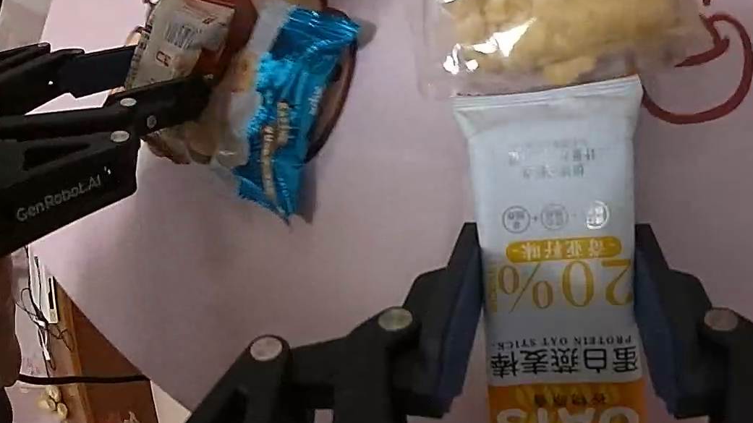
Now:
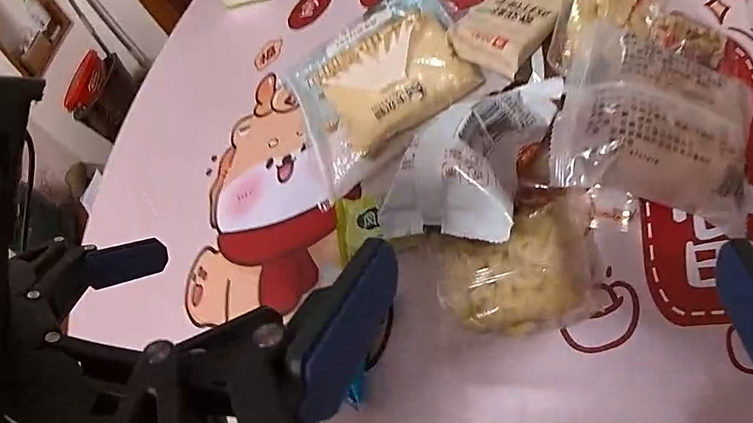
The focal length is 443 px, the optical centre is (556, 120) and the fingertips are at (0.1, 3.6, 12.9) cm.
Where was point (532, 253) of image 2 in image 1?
out of view
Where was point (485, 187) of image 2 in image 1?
out of view
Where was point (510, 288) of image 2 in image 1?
out of view
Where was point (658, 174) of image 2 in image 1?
out of view
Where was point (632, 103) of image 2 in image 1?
out of view
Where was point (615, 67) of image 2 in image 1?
out of view
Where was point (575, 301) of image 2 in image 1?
[671, 18]
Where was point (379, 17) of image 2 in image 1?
out of view
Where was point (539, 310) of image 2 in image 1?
[611, 28]
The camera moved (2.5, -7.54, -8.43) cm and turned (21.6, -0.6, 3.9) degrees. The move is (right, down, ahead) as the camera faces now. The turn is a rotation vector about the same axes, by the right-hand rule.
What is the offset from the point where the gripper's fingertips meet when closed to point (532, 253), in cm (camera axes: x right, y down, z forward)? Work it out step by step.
Same point in image 1: out of view, so can't triangulate
Depth by eye ≈ 21.9 cm
Right of the camera ≈ -1.2 cm
Down from the camera ≈ 6.8 cm
Offset = (right, down, depth) - fingertips = (-1.2, 6.8, 21.9) - (0.1, 3.6, 12.9) = (-1.3, 3.2, 9.0) cm
Between the fingers? no
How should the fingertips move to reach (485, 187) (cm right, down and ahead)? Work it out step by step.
Same point in image 1: out of view, so can't triangulate
Depth by eye ≈ 20.6 cm
Right of the camera = (x - centre x) × depth / focal length = (485 - 556) × 20.6 / 443 = -3.3 cm
Down from the camera = (y - centre y) × depth / focal length = (187 - 120) × 20.6 / 443 = 3.1 cm
Offset = (right, down, depth) - fingertips = (-3.3, 3.1, 20.6) - (0.1, 3.6, 12.9) = (-3.4, -0.5, 7.7) cm
Between the fingers? no
